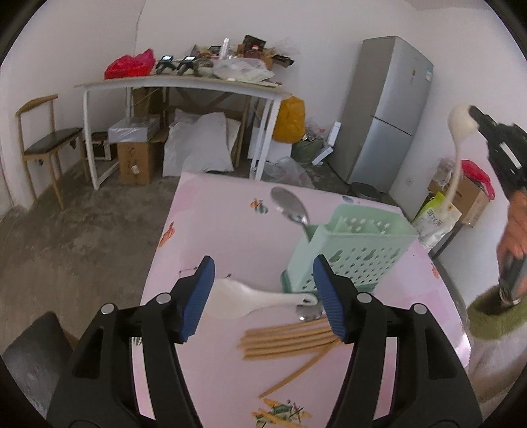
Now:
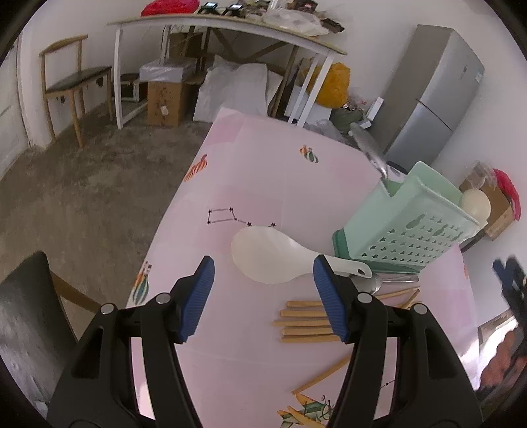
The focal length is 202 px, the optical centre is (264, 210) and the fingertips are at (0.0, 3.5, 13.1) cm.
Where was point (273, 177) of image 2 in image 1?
[227, 235]
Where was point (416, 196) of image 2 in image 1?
[327, 239]
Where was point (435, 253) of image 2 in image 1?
[380, 271]
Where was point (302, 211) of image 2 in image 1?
[253, 259]
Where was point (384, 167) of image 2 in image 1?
[306, 216]
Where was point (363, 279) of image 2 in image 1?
[309, 307]
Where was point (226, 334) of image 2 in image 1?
[201, 357]
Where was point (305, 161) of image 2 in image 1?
[255, 214]
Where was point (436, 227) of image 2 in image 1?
[364, 254]
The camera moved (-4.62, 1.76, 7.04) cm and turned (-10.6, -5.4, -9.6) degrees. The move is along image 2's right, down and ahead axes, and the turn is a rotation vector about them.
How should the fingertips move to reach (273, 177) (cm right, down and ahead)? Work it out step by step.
Same point in image 1: (227, 235)
Lens distortion: small
With the camera's turn undone = (227, 235) rotated by (10.6, 5.4, 9.6) degrees = (246, 193)
Disparity in x = 246 − 273 = -27 px
Pixels from centre = 246 − 264 = -18 px
Depth = (focal length × move right − pixels from centre × move ahead) ÷ disparity = (202 × (-4.62) − (-18) × 7.04) ÷ (-27) = (-933.24 − (-126.72)) ÷ (-27) = -806.52 ÷ (-27) = 29.9 cm
Right of the camera = (x − centre x) × depth ÷ focal length = (273 − 264) × 29.9 ÷ 202 = 1.3 cm
Down from the camera = (y − centre y) × depth ÷ focal length = (177 − 210) × 29.9 ÷ 202 = -4.9 cm
Offset = (right, down, depth) − fingertips = (1.3, -4.9, 29.9) − (0.0, 3.5, 13.1) = (1.3, -8.4, 16.8) cm
Between the fingers? no
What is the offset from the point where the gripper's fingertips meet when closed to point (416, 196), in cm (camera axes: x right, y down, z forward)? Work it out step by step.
Same point in image 1: (327, 239)
Lens distortion: too large to triangulate
Depth ≈ 14.2 cm
Right of the camera ≈ 13.5 cm
Down from the camera ≈ -1.2 cm
Offset = (right, down, depth) − fingertips = (13.5, -1.2, 14.2) − (0.0, 3.5, 13.1) = (13.5, -4.7, 1.1) cm
Between the fingers? no
